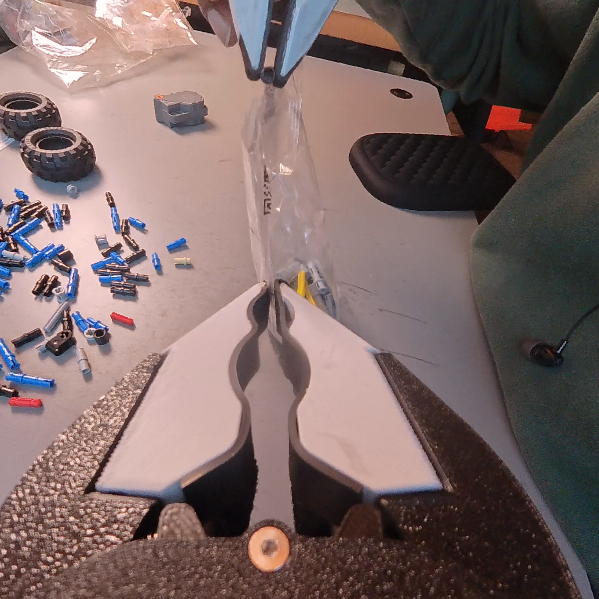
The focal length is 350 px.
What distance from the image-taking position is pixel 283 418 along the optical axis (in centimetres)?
20.4

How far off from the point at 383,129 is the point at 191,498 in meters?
0.512

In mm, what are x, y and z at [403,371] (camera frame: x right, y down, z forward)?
(26, 19, 92)

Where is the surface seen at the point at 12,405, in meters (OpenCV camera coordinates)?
(-0.155, 0.057, 0.177)

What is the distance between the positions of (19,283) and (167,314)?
0.101 m

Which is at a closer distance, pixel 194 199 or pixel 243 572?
pixel 243 572

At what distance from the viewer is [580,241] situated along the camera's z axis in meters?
0.218

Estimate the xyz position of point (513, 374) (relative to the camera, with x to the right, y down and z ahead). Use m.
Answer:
(0.135, 0.049, 0.232)

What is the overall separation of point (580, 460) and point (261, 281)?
18.8 centimetres

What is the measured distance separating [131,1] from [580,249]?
0.608 metres

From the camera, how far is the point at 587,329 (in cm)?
20.2

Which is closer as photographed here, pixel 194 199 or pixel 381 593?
pixel 381 593

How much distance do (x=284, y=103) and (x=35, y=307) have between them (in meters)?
0.198

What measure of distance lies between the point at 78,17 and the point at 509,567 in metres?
0.595

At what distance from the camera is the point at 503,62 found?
14.24 inches

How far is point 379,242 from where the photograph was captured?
0.331 m

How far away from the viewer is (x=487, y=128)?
226.0 cm

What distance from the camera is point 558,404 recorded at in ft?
0.658

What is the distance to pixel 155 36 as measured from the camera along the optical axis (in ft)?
1.580

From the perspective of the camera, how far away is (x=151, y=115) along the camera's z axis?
406 millimetres

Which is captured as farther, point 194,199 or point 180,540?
point 194,199
